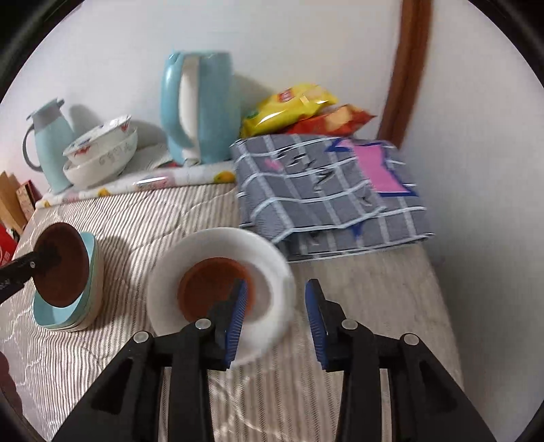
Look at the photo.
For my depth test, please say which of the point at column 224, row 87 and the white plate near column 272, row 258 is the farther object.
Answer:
the point at column 224, row 87
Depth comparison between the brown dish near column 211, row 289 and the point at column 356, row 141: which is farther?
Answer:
the point at column 356, row 141
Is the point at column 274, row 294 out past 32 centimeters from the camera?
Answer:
nope
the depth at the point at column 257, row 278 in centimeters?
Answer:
18.8 centimeters
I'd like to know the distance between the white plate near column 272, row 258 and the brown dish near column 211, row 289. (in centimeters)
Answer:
6.5 centimeters
